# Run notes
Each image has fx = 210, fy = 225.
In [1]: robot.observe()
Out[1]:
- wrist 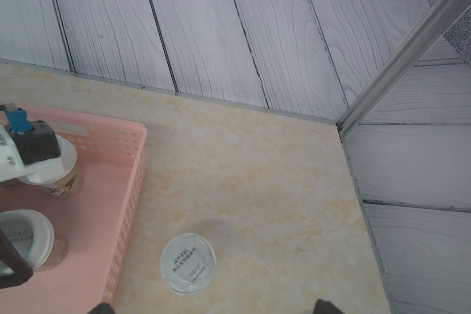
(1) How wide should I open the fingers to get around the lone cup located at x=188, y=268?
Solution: 0.071 m
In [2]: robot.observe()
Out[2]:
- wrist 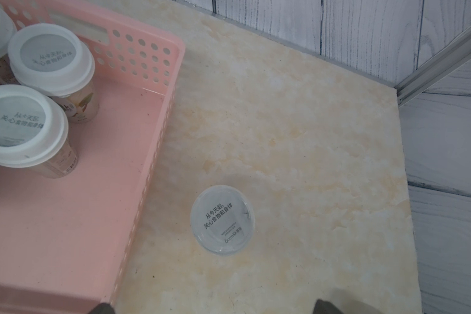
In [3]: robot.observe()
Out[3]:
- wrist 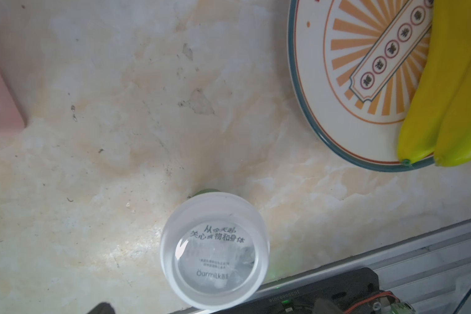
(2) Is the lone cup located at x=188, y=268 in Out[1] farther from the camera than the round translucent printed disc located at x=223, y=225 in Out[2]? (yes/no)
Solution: Yes
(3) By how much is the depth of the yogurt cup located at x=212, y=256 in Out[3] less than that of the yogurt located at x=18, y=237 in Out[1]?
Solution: 0.097 m
